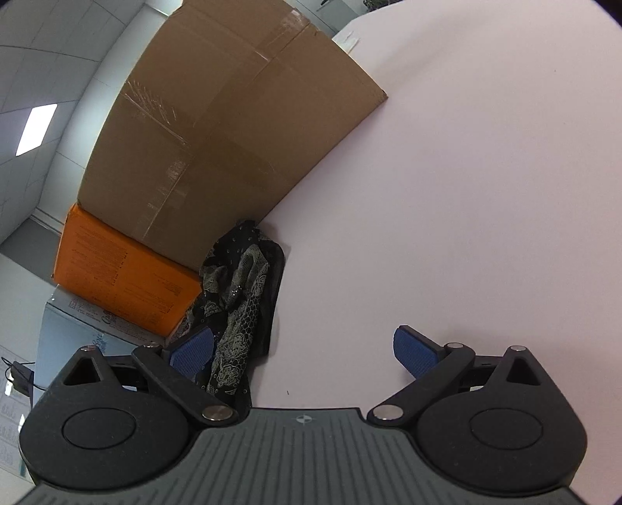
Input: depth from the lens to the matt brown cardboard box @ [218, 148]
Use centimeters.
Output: About 33.6 cm
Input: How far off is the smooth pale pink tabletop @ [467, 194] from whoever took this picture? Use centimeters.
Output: About 18.2 cm
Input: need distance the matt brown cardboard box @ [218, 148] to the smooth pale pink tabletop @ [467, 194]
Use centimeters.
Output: About 28.7 cm
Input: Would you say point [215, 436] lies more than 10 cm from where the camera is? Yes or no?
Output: No
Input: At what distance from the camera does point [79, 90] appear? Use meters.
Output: About 2.621 m
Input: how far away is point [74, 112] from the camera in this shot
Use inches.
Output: About 111.7 in
